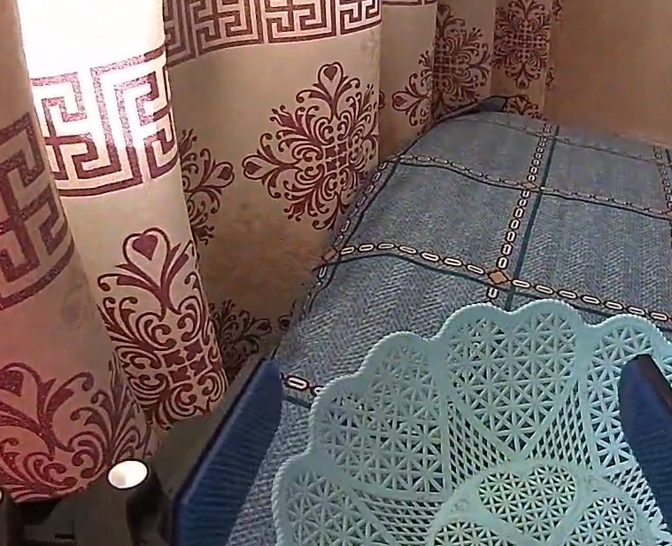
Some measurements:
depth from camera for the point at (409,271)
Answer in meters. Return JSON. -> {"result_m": 0.346}
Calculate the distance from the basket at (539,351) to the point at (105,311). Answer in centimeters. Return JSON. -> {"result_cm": 20.3}
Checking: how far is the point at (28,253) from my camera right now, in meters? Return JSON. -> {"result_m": 0.141}
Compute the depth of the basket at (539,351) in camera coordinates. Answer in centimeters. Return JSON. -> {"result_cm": 25.0}
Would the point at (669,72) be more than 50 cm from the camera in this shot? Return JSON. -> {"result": true}
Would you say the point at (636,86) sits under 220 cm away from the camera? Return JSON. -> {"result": true}
